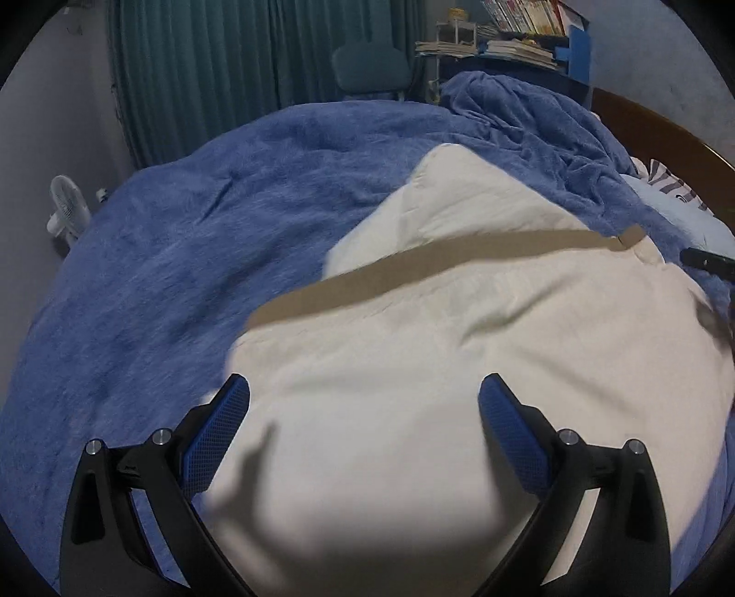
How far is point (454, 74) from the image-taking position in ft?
3.589

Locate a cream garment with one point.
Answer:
[459,358]

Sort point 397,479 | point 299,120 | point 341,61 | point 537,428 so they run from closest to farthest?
point 537,428
point 397,479
point 299,120
point 341,61

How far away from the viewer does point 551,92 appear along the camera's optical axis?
0.466 meters

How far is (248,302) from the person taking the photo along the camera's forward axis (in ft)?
0.777

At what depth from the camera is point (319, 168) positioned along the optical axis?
0.385m

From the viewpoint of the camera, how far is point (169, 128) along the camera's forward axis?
1280 mm

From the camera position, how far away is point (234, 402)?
0.306 feet

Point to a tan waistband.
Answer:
(437, 266)

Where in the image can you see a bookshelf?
(519, 27)

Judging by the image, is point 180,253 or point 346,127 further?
point 346,127

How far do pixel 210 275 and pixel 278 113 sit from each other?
0.458 meters

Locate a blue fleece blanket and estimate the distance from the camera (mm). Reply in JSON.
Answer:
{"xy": [183, 256], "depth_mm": 249}

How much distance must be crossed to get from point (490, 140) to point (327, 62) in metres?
1.438

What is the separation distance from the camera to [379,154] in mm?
411

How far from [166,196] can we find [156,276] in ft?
0.945

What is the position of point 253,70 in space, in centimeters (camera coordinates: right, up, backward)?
(-70.6, 145.5, -124.4)

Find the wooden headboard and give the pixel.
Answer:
[665, 137]

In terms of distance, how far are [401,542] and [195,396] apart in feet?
0.558

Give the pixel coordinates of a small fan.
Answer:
[69, 211]

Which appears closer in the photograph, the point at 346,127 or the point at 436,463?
the point at 436,463

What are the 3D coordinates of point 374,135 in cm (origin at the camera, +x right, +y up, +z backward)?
(1.6, 31.2, -47.0)

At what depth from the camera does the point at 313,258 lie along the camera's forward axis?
0.274 m
